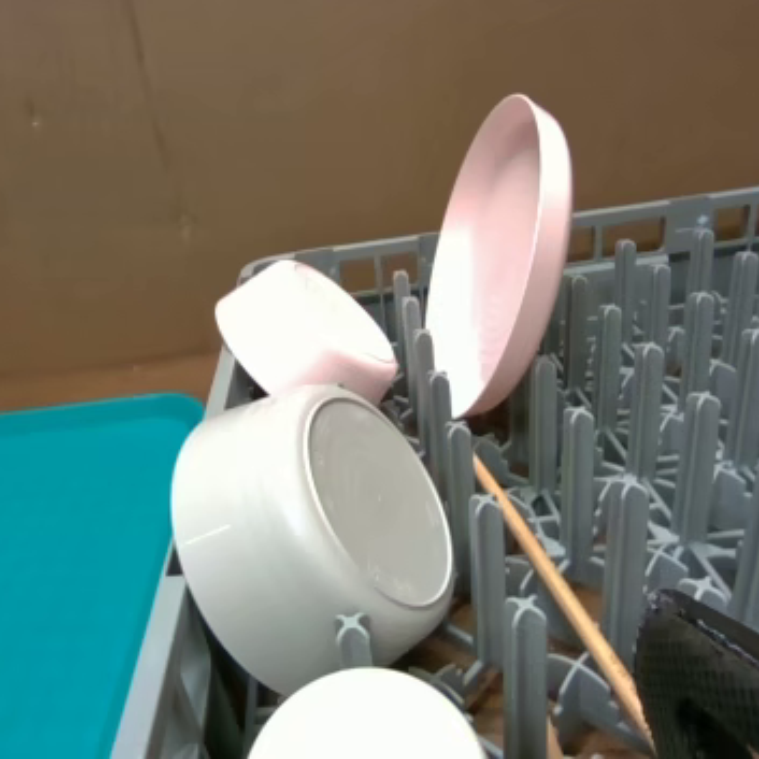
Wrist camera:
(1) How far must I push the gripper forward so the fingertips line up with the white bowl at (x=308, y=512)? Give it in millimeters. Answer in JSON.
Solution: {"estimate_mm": 107}
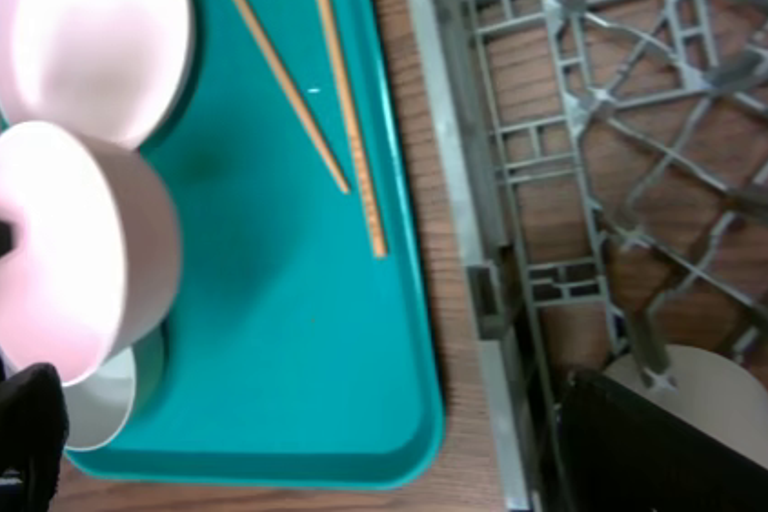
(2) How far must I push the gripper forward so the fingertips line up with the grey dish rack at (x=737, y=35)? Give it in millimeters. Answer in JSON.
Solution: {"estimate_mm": 194}
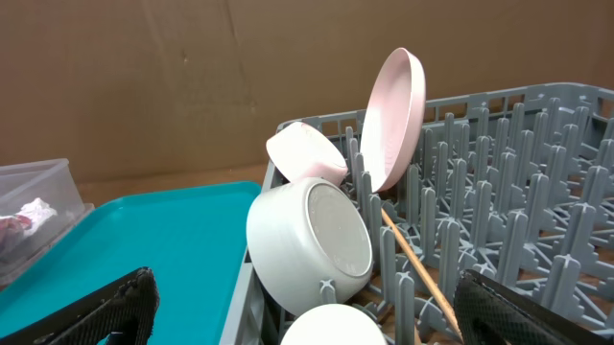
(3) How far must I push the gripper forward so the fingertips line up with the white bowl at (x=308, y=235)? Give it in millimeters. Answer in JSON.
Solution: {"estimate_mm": 107}
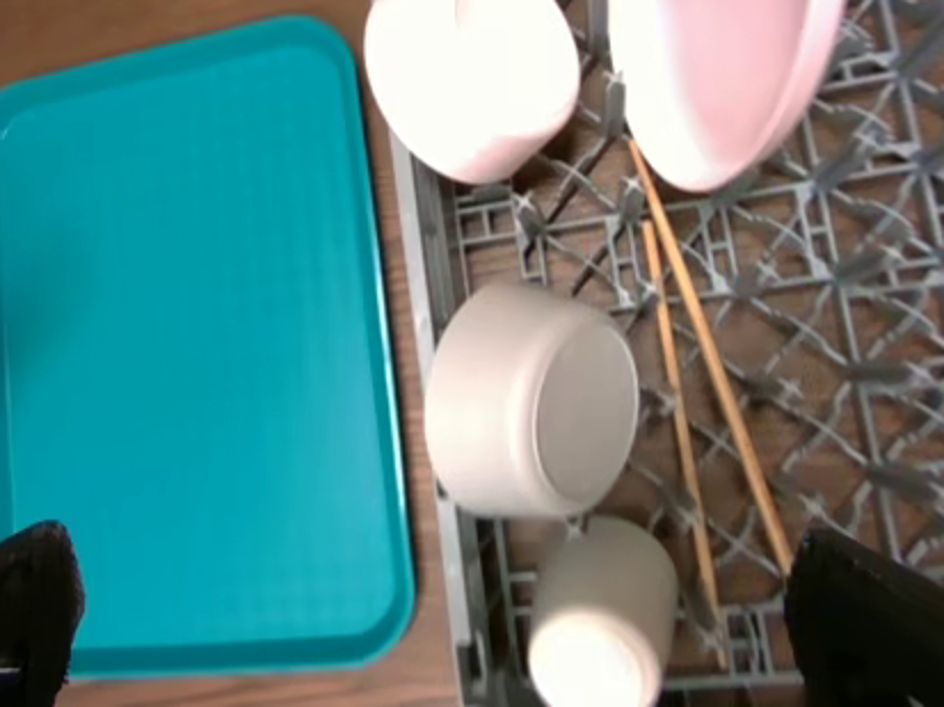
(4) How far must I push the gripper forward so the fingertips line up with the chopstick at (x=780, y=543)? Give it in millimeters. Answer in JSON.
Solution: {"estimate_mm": 219}
